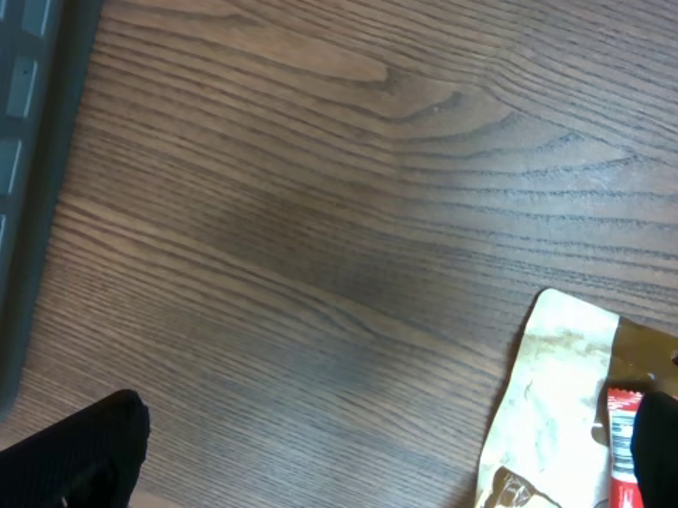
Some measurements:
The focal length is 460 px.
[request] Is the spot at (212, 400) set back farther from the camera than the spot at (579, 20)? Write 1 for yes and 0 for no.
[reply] 1
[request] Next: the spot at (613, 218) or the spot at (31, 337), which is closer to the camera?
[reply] the spot at (613, 218)
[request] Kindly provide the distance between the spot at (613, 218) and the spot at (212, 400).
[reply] 24.4 cm
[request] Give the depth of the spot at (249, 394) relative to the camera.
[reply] 27.2 cm
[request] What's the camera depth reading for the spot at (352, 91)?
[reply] 23.8 cm
